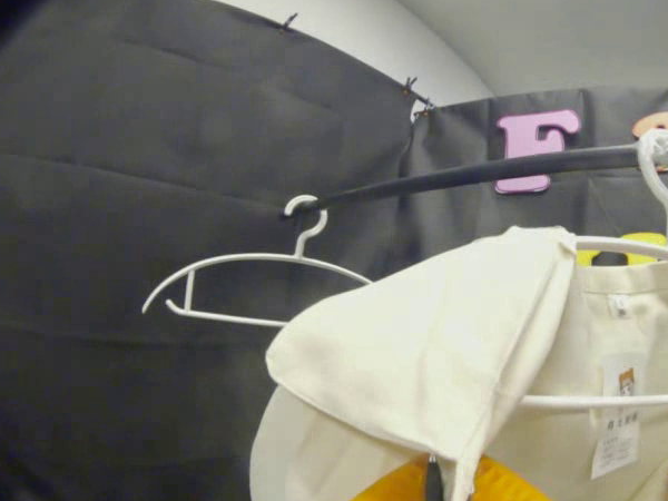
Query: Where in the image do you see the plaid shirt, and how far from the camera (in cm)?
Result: no plaid shirt visible
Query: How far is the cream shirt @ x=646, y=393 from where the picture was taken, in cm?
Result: approx. 15.4 centimetres
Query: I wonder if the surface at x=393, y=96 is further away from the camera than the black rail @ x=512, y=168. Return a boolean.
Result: true
